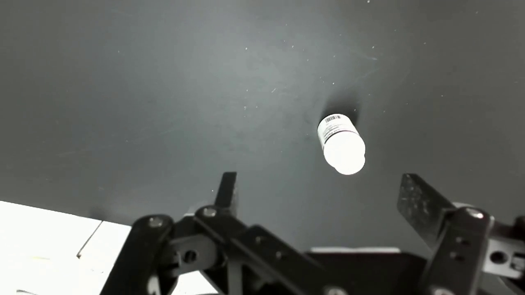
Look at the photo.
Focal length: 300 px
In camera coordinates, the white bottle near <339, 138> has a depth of 40.8 centimeters.
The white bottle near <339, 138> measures 5.5 centimeters across.
